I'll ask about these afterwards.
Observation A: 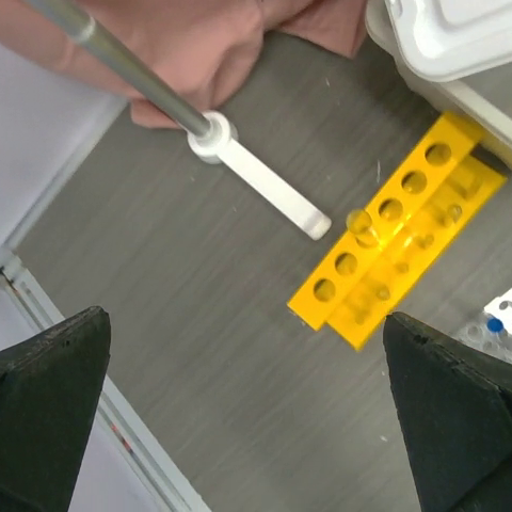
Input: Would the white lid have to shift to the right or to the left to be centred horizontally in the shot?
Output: Left.
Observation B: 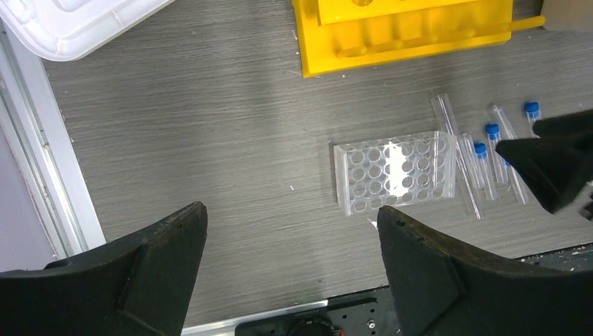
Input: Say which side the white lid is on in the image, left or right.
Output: Left.
